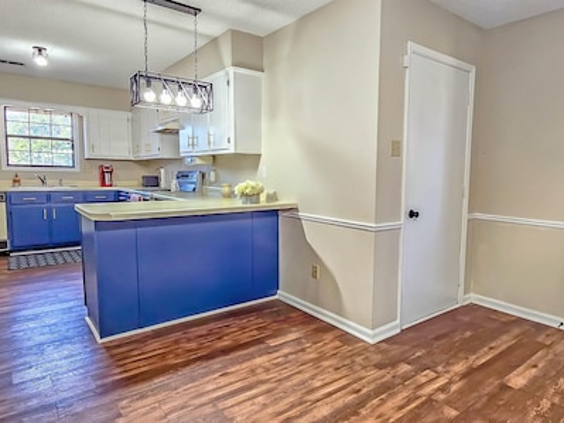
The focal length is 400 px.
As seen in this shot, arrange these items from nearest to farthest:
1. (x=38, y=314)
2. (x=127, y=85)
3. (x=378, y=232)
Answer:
(x=378, y=232), (x=38, y=314), (x=127, y=85)

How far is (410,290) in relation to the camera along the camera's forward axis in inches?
116

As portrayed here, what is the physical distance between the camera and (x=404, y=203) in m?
2.79

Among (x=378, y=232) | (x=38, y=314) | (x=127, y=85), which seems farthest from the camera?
(x=127, y=85)

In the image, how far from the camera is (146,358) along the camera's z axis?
8.32 ft

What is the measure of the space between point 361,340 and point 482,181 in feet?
5.71

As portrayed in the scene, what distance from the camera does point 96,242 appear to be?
2.72m

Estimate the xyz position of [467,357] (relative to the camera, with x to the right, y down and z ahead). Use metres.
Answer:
(1.17, 0.92, 2.43)

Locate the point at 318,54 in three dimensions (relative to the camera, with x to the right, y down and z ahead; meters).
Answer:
(0.29, -1.19, 3.01)

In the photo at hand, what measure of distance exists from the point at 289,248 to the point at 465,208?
155 centimetres

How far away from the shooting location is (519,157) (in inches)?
120

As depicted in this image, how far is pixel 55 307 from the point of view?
3433mm

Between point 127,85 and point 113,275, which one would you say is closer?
point 113,275

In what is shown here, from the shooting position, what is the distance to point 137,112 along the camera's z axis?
6324 millimetres

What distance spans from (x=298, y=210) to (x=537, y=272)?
197 cm

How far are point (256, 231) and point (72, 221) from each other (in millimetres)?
3533

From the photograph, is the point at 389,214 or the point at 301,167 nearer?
the point at 389,214

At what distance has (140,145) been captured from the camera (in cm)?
624

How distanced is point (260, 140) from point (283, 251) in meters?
1.05

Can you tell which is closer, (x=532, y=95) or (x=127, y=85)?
(x=532, y=95)

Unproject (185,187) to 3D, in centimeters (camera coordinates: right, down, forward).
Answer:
(-122, -31, 528)

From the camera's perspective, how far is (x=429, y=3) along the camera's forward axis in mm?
2751

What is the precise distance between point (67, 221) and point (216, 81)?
3.33 meters
